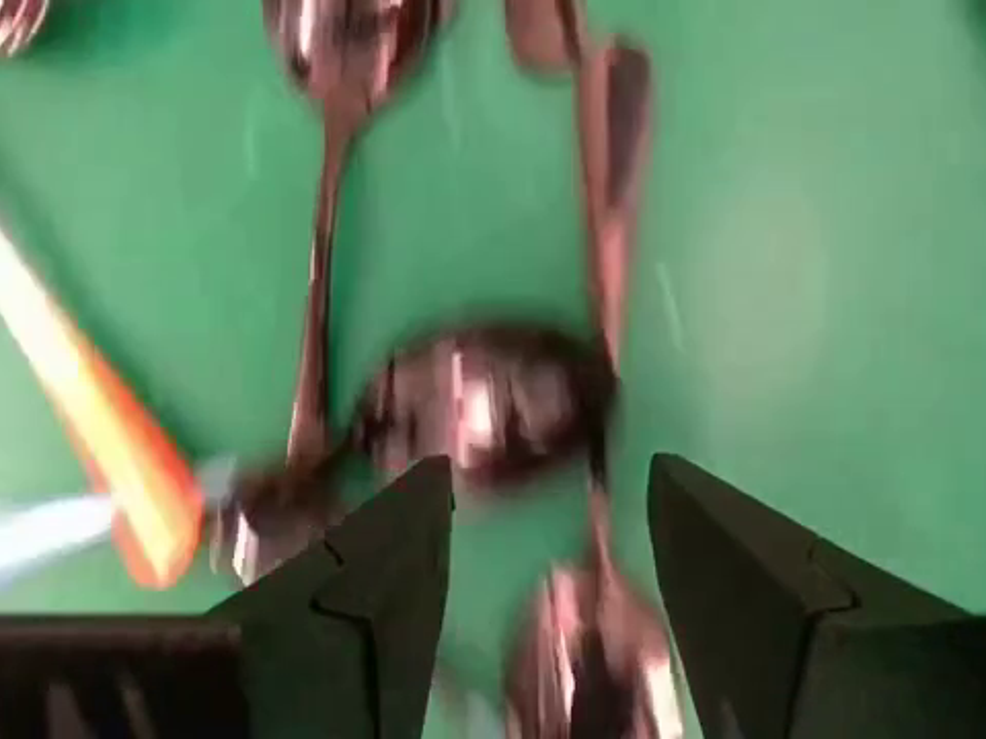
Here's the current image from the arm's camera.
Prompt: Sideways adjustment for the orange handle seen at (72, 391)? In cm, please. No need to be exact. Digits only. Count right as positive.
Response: -11

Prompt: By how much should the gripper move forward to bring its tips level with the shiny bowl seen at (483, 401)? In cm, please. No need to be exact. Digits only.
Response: 4

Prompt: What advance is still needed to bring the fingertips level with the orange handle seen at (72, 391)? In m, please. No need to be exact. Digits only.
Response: 0.06

